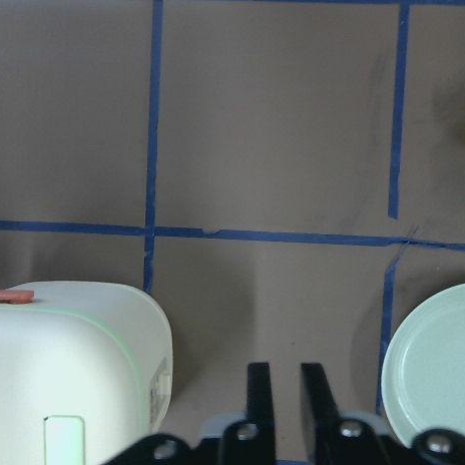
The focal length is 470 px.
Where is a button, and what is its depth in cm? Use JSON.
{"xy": [63, 430], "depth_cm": 29.8}
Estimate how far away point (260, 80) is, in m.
0.468
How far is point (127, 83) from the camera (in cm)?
47.4
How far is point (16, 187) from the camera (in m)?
0.486
